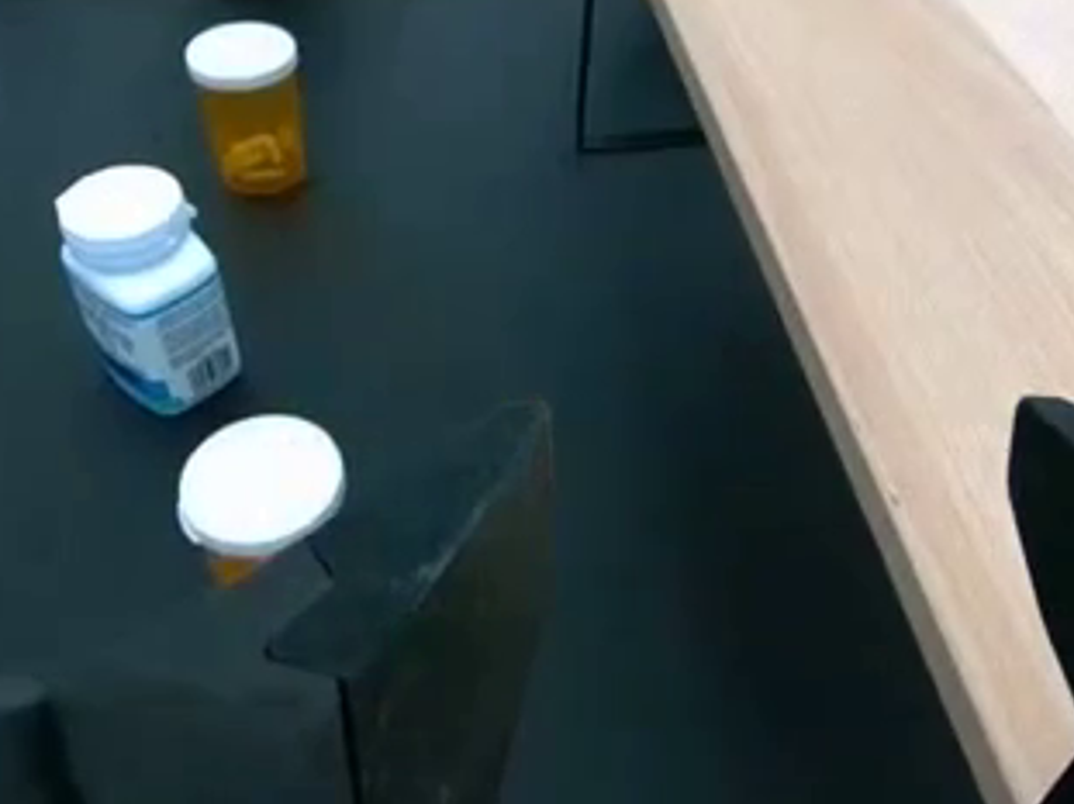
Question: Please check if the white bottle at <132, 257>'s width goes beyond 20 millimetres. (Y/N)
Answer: Y.

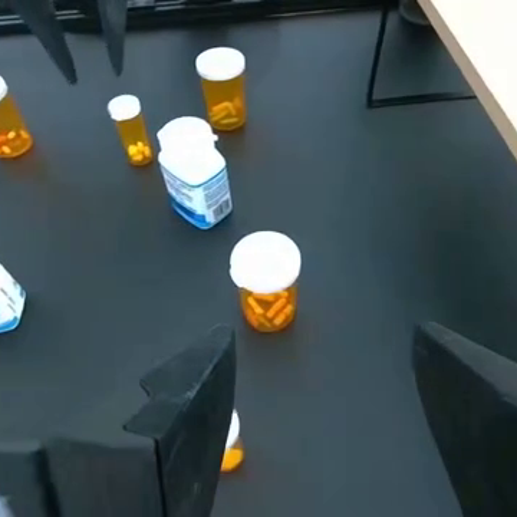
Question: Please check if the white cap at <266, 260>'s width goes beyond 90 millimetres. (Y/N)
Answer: N.

